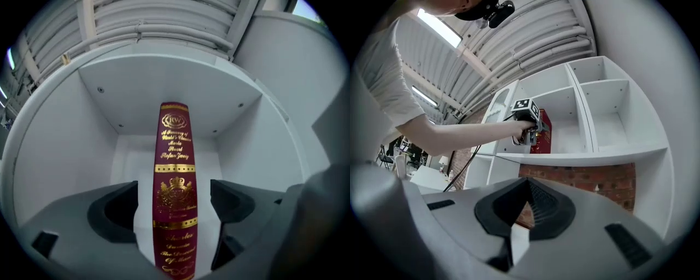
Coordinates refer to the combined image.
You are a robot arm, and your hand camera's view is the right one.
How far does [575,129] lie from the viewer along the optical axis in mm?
471

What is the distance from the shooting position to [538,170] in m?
0.556

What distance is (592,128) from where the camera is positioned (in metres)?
0.215

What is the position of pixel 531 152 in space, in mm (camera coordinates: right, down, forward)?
(24, 63, 367)

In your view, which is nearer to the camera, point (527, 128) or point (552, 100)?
point (527, 128)

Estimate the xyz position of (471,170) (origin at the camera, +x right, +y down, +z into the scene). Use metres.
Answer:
(-0.389, 0.228, 0.502)

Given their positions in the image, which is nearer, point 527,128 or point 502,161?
point 527,128

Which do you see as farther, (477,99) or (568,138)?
(477,99)

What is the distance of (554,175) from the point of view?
487mm

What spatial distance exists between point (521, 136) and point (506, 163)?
0.768 feet

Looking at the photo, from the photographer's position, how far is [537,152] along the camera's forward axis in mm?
358

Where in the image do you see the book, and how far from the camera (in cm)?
[543,134], 40.5 cm

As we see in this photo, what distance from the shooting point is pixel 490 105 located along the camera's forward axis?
0.702 metres

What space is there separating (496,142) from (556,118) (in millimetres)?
408

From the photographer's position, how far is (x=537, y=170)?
1.833 ft

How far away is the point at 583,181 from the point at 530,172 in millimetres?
359

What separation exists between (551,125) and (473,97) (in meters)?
2.109

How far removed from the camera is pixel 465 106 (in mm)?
2048
